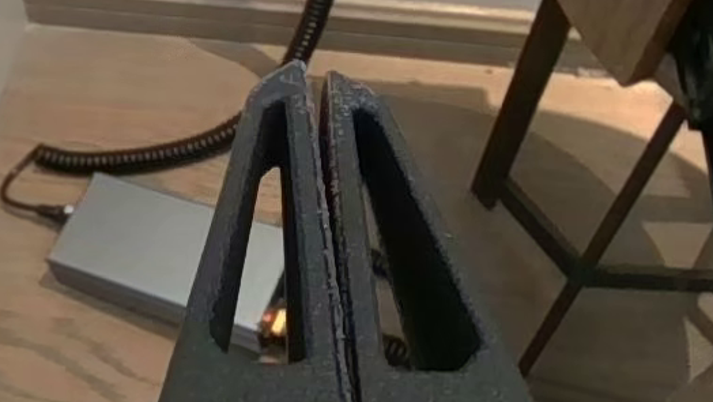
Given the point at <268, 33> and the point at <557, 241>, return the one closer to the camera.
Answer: The point at <557, 241>
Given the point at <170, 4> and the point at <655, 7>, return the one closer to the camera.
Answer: The point at <655, 7>
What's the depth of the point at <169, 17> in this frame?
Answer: About 95.4cm
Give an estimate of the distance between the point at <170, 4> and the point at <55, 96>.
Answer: About 16.0cm
